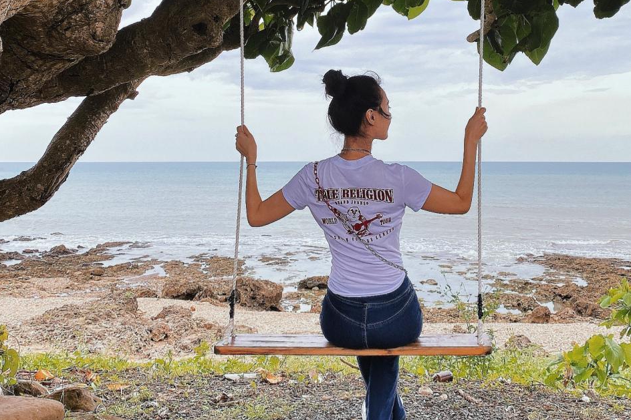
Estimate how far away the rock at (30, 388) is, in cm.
371.8
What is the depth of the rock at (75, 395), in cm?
357.2
